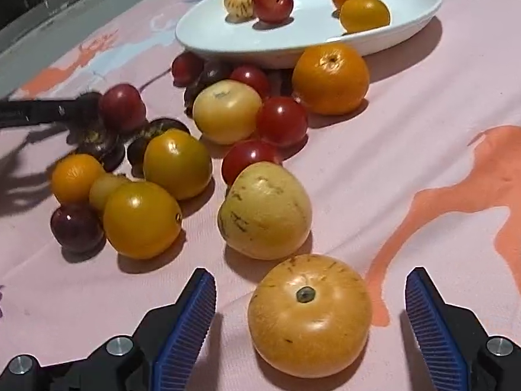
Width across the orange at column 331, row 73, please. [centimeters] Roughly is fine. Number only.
5
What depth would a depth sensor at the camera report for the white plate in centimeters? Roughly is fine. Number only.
35
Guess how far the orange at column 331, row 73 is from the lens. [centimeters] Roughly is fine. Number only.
21
